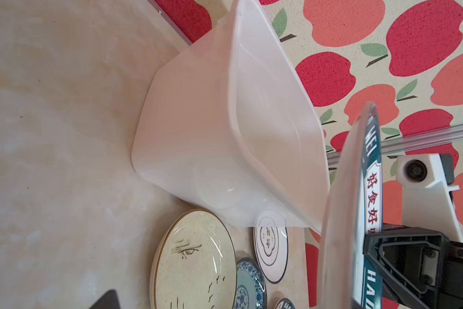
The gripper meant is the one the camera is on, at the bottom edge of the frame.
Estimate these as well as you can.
left or right from the gripper to the cream plate at [192, 277]: Left.
forward gripper travel left to the cream plate at [192, 277]: 19.3 cm.
